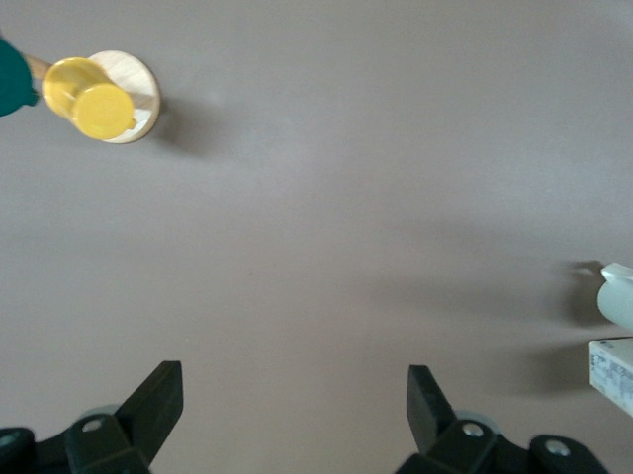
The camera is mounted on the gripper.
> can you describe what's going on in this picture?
it's a view of a mostly empty, plain grey surface with two black gripper fingers poking in from the bottom. a few objects sit near the edges, with some wood and colored items at the top left and pale ones at the right. soft shadows fall beside them.
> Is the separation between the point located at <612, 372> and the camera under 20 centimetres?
No.
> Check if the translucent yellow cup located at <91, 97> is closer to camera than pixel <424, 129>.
Yes.
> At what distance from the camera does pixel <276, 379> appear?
61.6 centimetres.
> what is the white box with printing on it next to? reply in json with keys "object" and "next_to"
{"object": "white box with printing", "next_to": "pale rounded object"}
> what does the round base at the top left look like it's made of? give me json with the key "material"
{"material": "wood"}
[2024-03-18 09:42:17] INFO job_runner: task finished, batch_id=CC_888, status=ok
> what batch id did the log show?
CC_888
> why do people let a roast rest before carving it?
resting helps the meat hold onto its juices so it stays moist when you slice it.
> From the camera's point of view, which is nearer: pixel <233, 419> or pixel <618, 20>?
Pixel <618, 20>.
